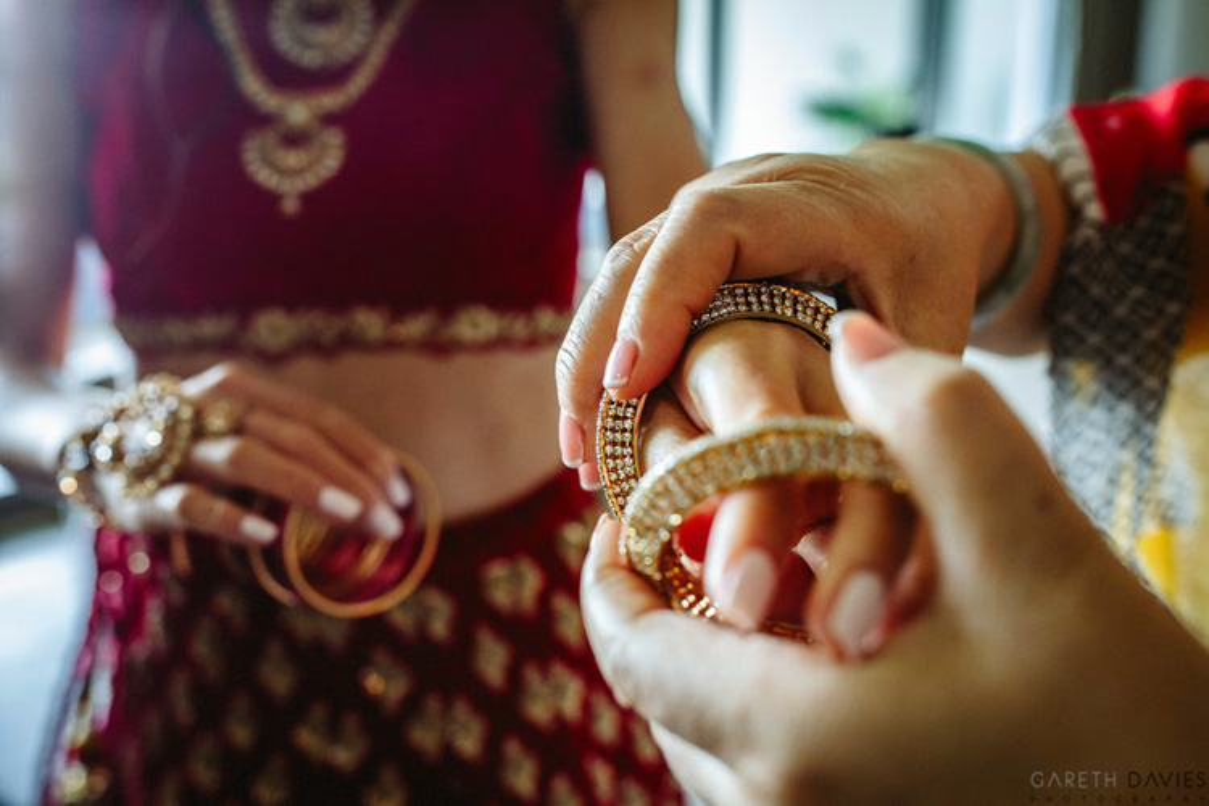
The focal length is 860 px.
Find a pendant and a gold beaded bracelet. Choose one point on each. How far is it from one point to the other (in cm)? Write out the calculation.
Pendant: at (292, 160), depth ~ 44.9 cm
Gold beaded bracelet: at (726, 458), depth ~ 16.4 cm
Offset across the image ~ 23.0 cm
Depth offset = 44.9 - 16.4 = 28.5 cm
Total distance = sqrt(offset across the image**2 + depth offset**2) = sqrt(23.0**2 + 28.5**2) = 36.6 cm
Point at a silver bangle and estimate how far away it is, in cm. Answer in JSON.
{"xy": [1021, 242], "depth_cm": 29.5}
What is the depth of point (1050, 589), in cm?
14.6
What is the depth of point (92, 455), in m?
0.385
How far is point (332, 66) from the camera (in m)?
0.452
